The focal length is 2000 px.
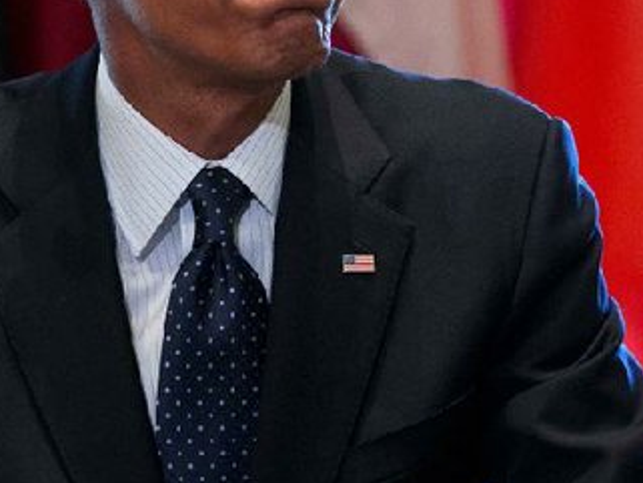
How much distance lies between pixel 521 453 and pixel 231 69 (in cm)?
52

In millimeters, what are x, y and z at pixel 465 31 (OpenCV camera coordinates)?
(264, -386, 3686)

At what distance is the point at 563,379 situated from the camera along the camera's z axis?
209cm

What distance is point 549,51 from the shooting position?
3.72 meters

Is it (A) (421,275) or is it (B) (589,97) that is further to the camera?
(B) (589,97)

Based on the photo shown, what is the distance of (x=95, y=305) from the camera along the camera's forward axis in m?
2.12

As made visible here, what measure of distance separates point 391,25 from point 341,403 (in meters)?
1.69

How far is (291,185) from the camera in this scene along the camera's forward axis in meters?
2.20

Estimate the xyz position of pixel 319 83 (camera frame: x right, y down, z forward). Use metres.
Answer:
(0.00, -0.19, 2.35)

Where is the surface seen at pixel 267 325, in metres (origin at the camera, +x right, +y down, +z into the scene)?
(-0.06, 0.09, 2.12)

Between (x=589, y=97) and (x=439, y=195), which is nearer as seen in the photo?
(x=439, y=195)

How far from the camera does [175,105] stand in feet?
7.65

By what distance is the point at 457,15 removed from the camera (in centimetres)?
366

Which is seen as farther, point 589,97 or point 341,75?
point 589,97

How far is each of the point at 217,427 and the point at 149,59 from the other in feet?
1.58

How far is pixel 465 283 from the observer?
7.02 feet

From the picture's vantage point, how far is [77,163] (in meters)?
2.23

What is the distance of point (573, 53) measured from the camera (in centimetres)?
372

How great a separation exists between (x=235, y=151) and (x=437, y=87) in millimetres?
267

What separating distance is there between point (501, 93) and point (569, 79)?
54.7 inches

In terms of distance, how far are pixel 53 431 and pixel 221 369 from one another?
0.61 feet
